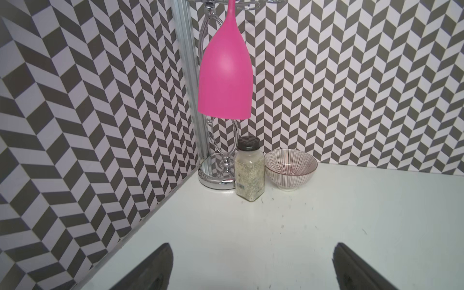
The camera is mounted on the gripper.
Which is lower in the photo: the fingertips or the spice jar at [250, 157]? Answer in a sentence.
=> The fingertips are lower in the photo.
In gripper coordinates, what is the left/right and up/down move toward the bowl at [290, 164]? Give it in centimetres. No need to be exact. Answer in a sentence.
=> Aligning the claw with the bowl at [290, 164] in the tool frame takes 10 centimetres to the right and 10 centimetres down.
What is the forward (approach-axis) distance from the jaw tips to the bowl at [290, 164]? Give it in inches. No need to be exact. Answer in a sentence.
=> The approach depth from the fingertips to the bowl at [290, 164] is about 11 inches.
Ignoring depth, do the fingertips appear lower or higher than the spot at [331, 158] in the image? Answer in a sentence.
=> The fingertips are lower in the image.
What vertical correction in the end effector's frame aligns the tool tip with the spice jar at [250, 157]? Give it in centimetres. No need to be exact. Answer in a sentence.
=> In the gripper frame, the vertical correction needed to align with the spice jar at [250, 157] is 4 centimetres down.
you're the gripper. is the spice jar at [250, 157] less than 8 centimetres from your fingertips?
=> No
